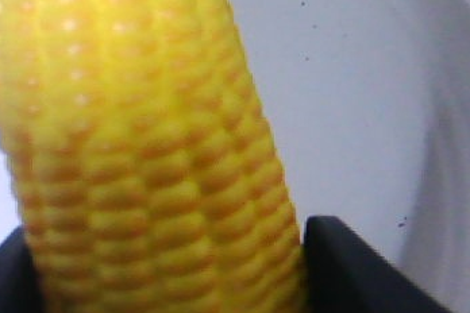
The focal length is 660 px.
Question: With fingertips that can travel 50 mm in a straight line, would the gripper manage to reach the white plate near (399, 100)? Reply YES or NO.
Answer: NO

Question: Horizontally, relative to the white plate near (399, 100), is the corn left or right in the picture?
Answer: left

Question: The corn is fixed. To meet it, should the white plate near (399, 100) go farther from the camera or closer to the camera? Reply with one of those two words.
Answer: closer

